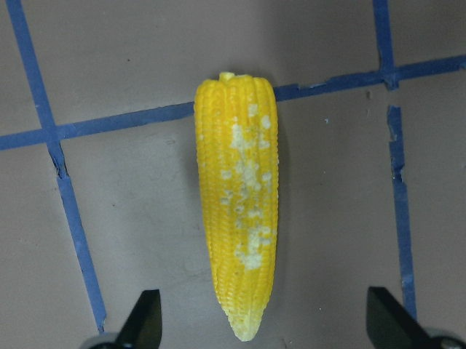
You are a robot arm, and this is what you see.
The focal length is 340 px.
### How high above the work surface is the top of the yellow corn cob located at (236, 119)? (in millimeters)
It reaches 48 mm.

